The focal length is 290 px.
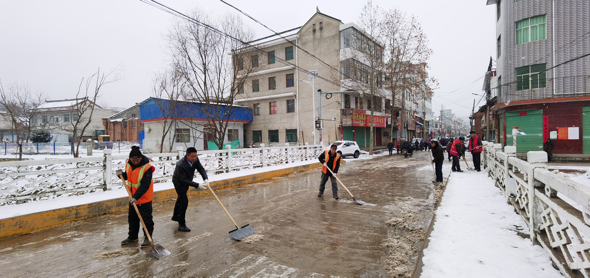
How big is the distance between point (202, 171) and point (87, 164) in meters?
4.73

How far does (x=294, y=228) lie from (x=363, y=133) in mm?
28855

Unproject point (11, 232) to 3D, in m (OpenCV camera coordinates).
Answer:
(-4.90, 1.62, 4.99)

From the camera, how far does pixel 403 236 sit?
4.48m

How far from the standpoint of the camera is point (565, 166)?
14164 millimetres

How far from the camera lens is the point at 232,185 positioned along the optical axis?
968cm

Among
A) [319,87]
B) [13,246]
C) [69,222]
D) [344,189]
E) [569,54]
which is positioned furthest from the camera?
[319,87]

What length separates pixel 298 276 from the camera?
10.5ft

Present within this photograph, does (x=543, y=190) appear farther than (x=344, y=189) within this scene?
No

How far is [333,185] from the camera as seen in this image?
7293mm

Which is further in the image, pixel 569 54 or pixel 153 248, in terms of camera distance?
pixel 569 54

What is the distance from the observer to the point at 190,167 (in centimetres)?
525

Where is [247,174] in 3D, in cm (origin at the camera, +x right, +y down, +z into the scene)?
(-178, 130, 1070)

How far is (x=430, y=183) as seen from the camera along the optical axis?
369 inches

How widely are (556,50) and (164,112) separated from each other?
88.2 feet

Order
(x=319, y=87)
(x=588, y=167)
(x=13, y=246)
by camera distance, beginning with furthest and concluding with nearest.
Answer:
(x=319, y=87), (x=588, y=167), (x=13, y=246)

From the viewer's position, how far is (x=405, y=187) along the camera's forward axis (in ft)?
29.1

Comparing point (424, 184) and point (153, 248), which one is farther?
point (424, 184)

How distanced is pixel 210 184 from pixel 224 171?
102 inches

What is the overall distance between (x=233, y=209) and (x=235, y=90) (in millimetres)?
13913

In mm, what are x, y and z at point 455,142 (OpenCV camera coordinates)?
(6213, 151, 11133)

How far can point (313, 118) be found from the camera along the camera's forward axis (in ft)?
95.2

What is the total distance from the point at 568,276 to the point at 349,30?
90.9 ft
